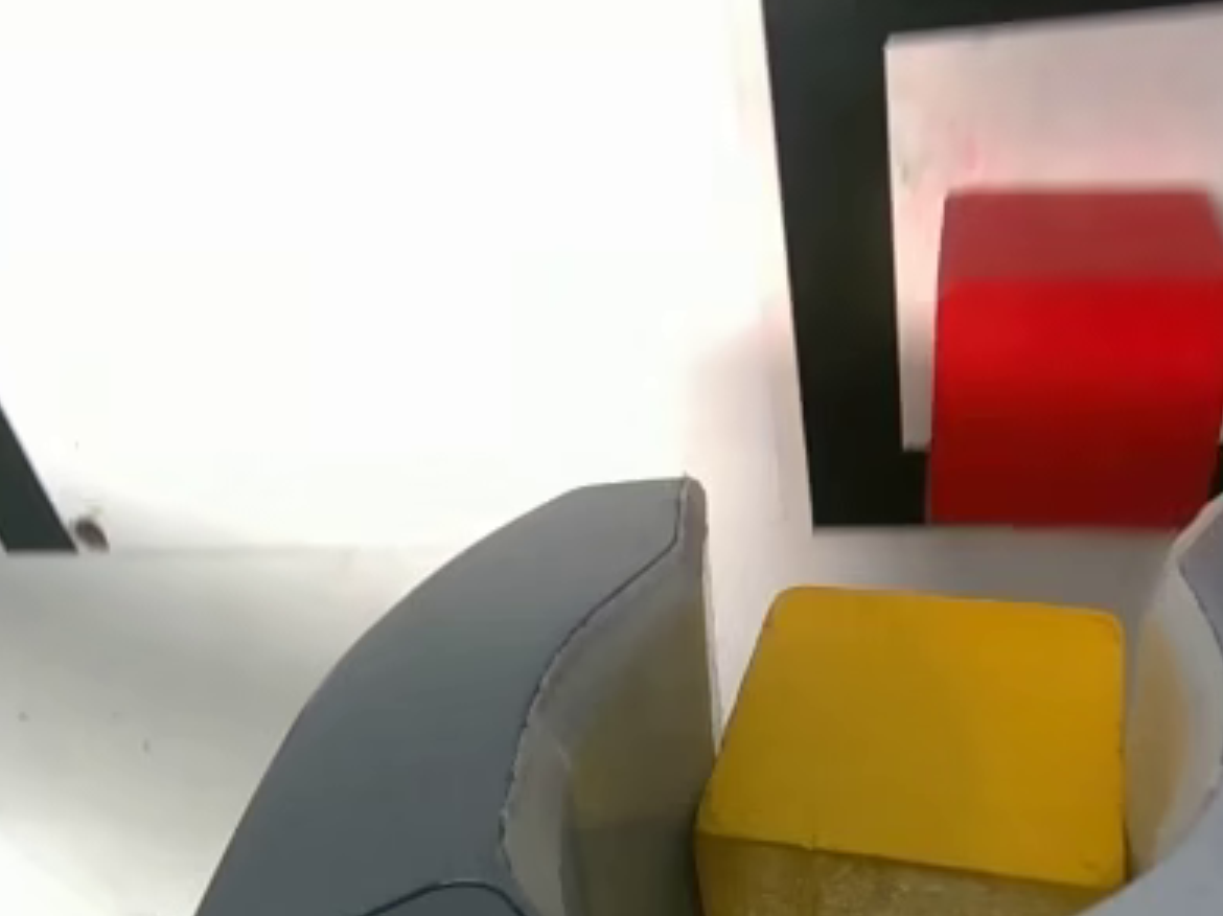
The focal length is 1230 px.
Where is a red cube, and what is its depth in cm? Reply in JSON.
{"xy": [1083, 305], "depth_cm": 16.4}
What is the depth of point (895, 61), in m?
0.19
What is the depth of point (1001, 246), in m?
0.17
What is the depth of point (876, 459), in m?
0.23
